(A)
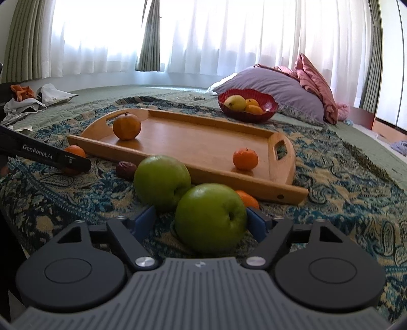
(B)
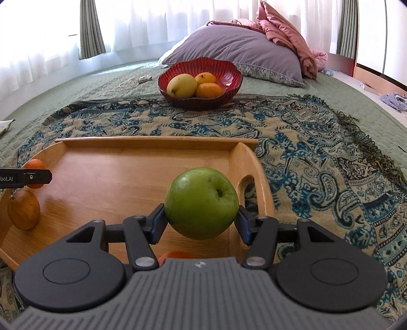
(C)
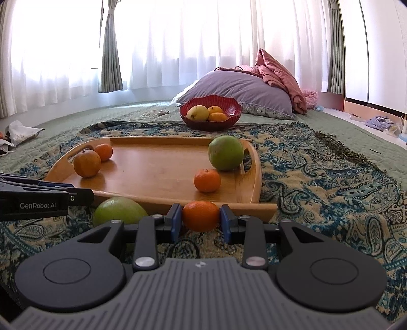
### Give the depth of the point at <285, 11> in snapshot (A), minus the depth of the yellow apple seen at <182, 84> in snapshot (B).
76.7cm.

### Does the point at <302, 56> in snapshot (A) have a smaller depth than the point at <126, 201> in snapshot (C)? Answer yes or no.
No.

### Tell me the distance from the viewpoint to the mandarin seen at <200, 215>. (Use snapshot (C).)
12.4cm.

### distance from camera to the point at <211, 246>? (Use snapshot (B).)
16.2cm.

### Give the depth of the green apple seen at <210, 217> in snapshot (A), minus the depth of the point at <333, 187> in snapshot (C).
-14.2cm.

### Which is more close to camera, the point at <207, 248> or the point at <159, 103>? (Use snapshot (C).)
The point at <207, 248>.

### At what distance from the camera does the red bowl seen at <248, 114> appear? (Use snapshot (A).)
57.8cm.

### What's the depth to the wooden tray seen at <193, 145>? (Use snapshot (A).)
32.8cm.

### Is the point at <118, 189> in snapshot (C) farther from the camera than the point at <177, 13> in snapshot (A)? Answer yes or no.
No.

